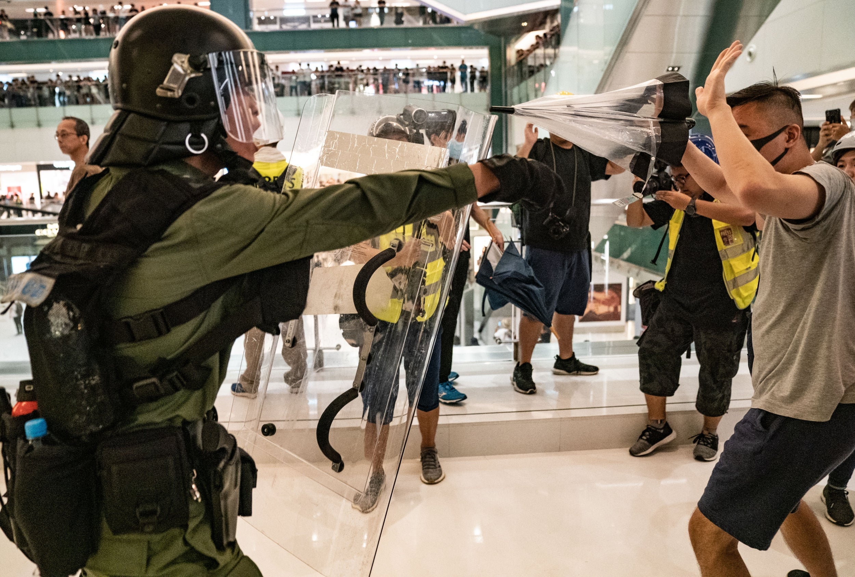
<question>How far does the olive green uniform sleeve seen at column 319, row 215 sit from the blue folded umbrella seen at column 513, row 284?
A. 8.4 m
B. 4.5 m
C. 2.4 m
D. 1.3 m</question>
<answer>C. 2.4 m</answer>
<question>teleop here, will the black riot helmet seen at column 185, row 89 fit between the pads at 0.2 m open?
A. Yes
B. No</question>
<answer>B. No</answer>
<question>How long is the photographer holding camera seen at column 696, row 304?
A. 0.7 m
B. 2.7 m
C. 1.4 m</question>
<answer>C. 1.4 m</answer>
<question>How broad is the transparent umbrella seen at column 620, row 121, in m? No need to be exact.</question>
<answer>0.3 m</answer>
